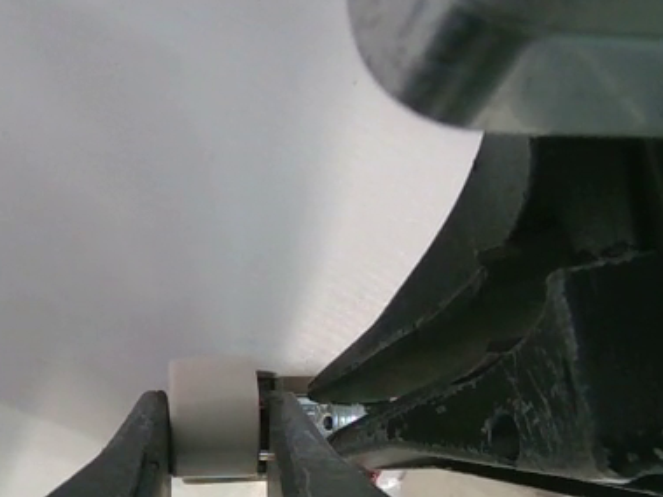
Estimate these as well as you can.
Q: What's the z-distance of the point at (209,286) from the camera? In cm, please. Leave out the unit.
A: 20.8
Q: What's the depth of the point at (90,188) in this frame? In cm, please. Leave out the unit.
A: 19.7
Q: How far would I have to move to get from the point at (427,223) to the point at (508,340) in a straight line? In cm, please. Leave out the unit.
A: 11.9
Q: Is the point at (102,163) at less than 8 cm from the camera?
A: No.
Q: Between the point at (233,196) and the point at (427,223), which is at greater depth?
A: point at (427,223)
